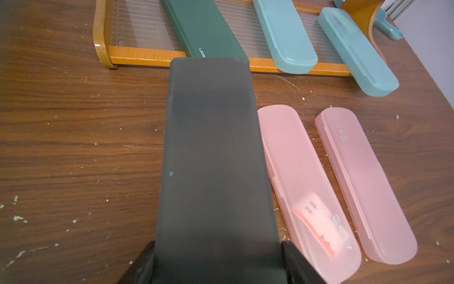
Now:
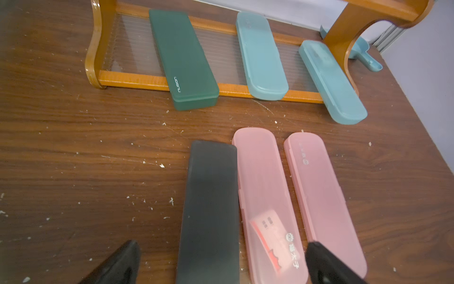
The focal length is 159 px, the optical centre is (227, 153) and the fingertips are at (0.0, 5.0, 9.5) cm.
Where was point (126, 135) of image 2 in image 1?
[148, 120]
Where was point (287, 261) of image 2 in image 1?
[339, 244]
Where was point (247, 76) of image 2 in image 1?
[272, 48]
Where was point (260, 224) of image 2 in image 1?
[303, 210]
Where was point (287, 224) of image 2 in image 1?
[331, 206]
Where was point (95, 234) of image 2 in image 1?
[131, 233]
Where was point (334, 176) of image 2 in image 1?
[372, 152]
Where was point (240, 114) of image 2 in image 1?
[266, 92]
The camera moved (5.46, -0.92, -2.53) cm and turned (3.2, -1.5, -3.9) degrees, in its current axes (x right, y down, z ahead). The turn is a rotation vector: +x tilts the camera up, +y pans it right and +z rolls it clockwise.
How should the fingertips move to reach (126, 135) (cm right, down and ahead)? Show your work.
Match in image 1: (148, 120)
Lens distortion: small
Corrected for the turn = (148, 120) rotated by (-3.2, 1.5, 3.9) degrees = (156, 124)
Parallax in x = 156 - 126 = 30 px
Pixels from centre = 156 - 227 = -71 px
Depth = (focal length × move right - pixels from centre × move ahead) / parallax = (159 × 5.46 - (-71) × (-2.53)) / 30 = (868.14 - 179.63) / 30 = 688.51 / 30 = 23.0 cm
Right of the camera = (x - centre x) × depth / focal length = (126 - 227) × 23.0 / 159 = -14.6 cm
Down from the camera = (y - centre y) × depth / focal length = (135 - 153) × 23.0 / 159 = -2.6 cm
Offset = (right, down, depth) - fingertips = (-14.6, -2.6, 23.0) - (0.0, 5.0, 9.5) = (-14.6, -7.6, 13.5) cm
Between the fingers? no
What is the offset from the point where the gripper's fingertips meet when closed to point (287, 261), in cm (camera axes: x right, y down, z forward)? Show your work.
Match in image 1: (339, 244)
Lens distortion: small
Corrected for the turn = (339, 244) rotated by (-3.2, 1.5, 3.9) degrees = (342, 266)
Parallax in x = 342 - 287 = 55 px
Pixels from centre = 342 - 227 = 115 px
Depth = (focal length × move right - pixels from centre × move ahead) / parallax = (159 × 5.46 - 115 × (-2.53)) / 55 = (868.14 - (-290.95)) / 55 = 1159.09 / 55 = 21.1 cm
Right of the camera ≈ 8.0 cm
Down from the camera ≈ 13.4 cm
Offset = (right, down, depth) - fingertips = (8.0, 13.4, 21.1) - (0.0, 5.0, 9.5) = (8.0, 8.4, 11.6) cm
Between the fingers? no
